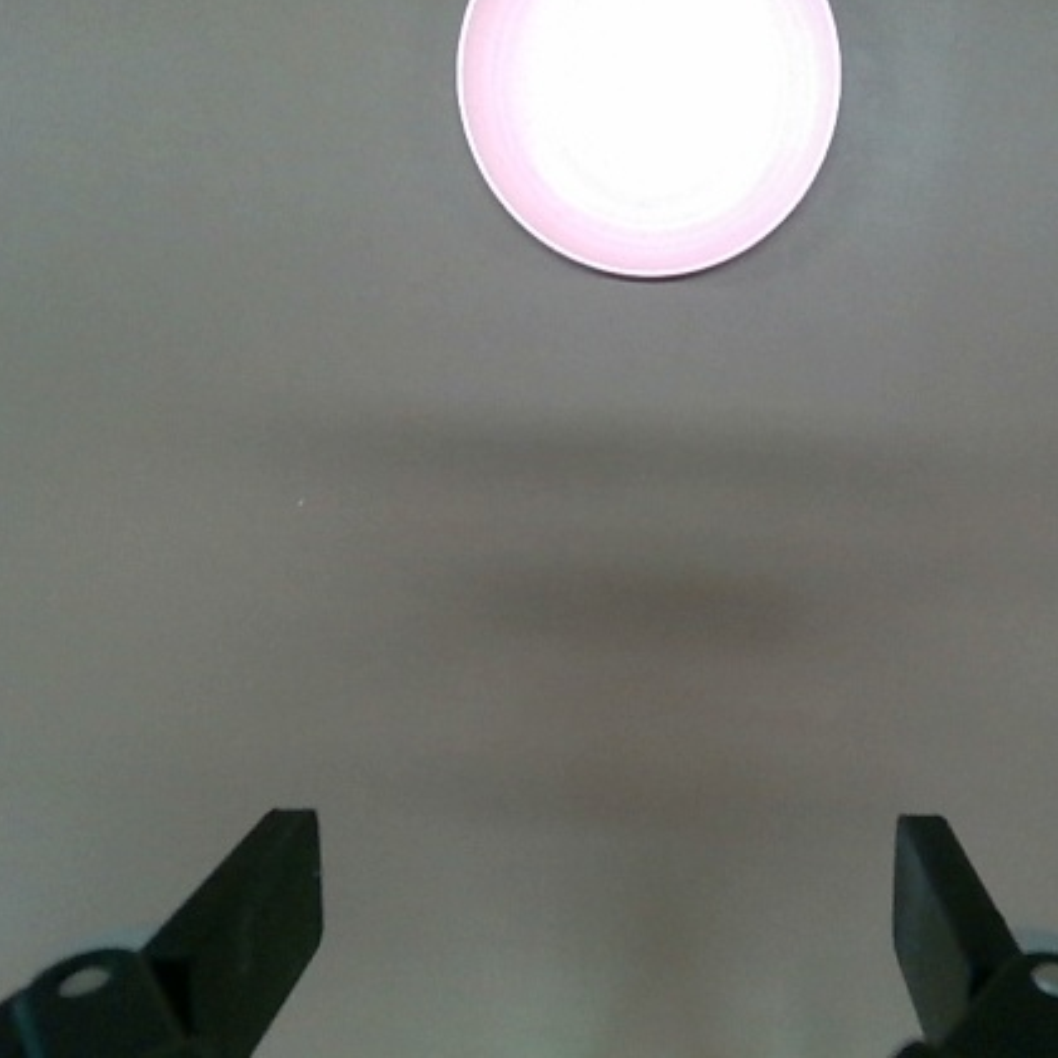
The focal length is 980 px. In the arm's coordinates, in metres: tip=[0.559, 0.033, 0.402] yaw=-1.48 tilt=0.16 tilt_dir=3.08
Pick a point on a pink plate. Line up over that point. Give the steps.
Pink plate: pixel (648, 69)
Where the gripper would land: (671, 399)
Offset right in the picture ≈ -0.009 m
Offset up in the picture ≈ 0.177 m
Picture right, in the arm's axes = (cos(yaw), sin(yaw)) = (cos(-1.48), sin(-1.48)) = (0.091, -0.996)
Picture up, in the arm's axes = (-sin(yaw), cos(yaw)) = (0.996, 0.091)
Move = offset right × picture right + offset up × picture up = -0.009 × (0.091, -0.996) + 0.177 × (0.996, 0.091) = (0.175, 0.025) m
Goal = tip + move = (0.559, 0.033) + (0.175, 0.025) = (0.734, 0.058) m
Distance to move = √(0.175² + 0.025²) = 0.177 m
Lined up already (within 0.02 m)? 0.177 ≥ 0.02, so no
